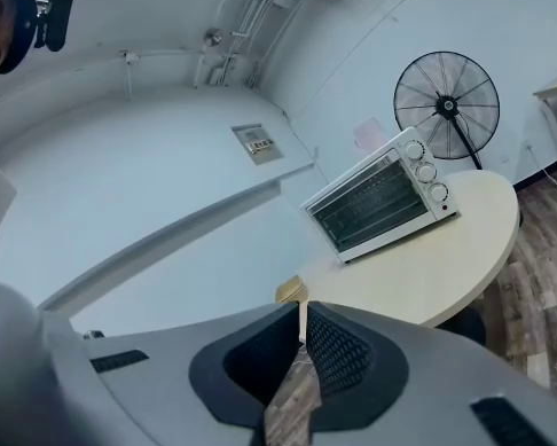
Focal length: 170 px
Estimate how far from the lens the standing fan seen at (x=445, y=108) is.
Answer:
About 27.9 in.
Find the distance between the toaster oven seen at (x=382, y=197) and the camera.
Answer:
About 16.9 in.
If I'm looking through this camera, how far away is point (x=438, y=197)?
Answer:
About 12.3 in.
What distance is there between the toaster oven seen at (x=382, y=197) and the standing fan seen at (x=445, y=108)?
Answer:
About 44.3 in.
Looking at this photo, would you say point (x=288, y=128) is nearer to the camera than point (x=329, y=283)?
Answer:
No.
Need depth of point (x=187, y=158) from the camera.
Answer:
About 54.2 in.
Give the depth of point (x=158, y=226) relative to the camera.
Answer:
About 43.7 in.
